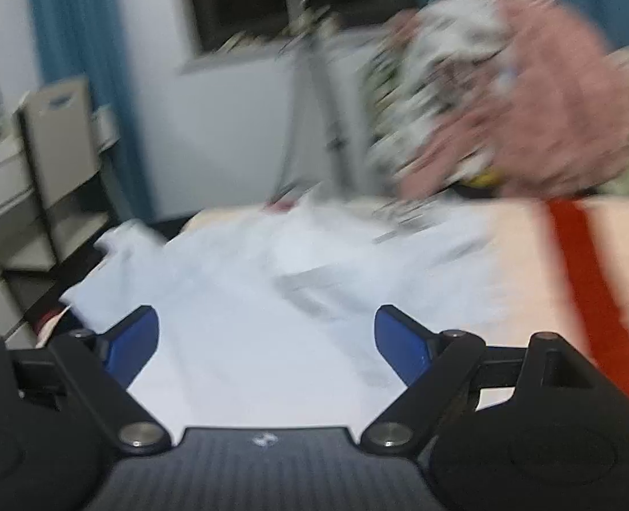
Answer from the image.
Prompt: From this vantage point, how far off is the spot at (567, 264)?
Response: 45.0 cm

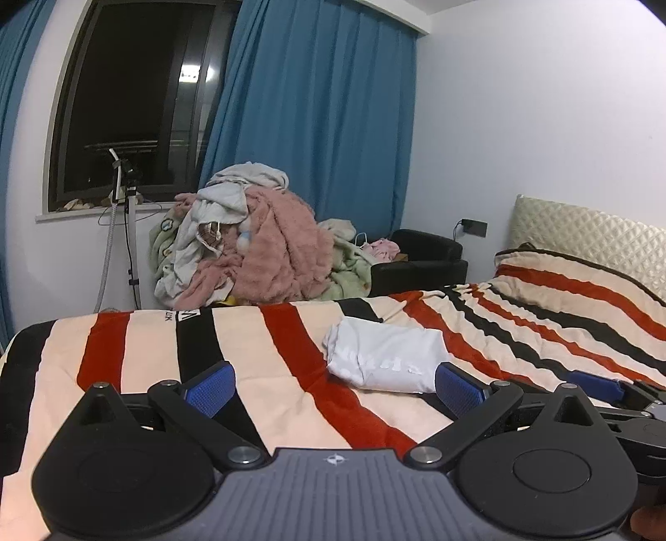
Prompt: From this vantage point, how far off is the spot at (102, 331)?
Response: 50.8 cm

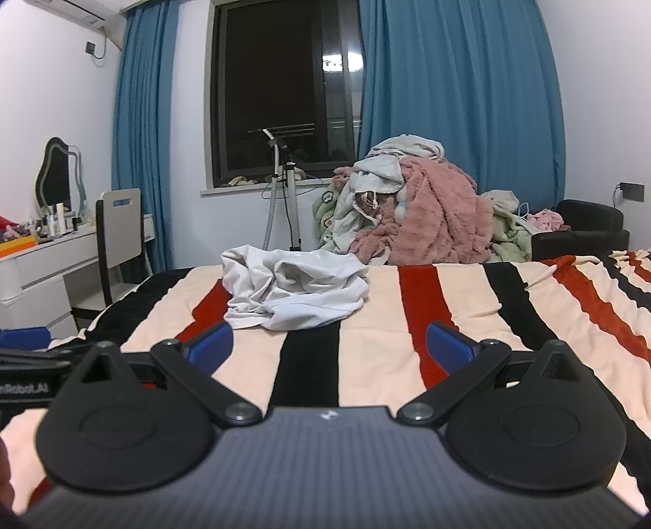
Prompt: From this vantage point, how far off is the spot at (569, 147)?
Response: 152.0 cm

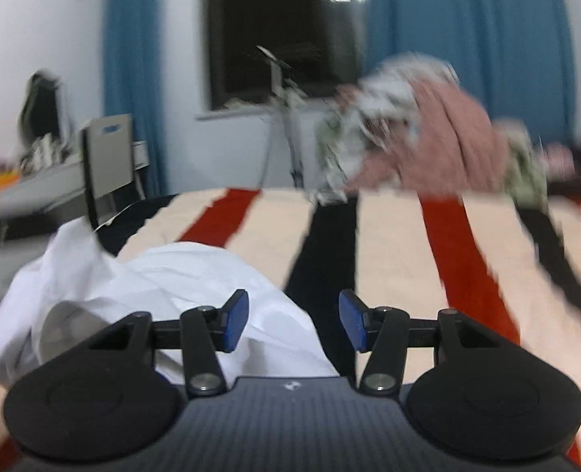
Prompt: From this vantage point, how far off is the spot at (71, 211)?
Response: 116.0 cm

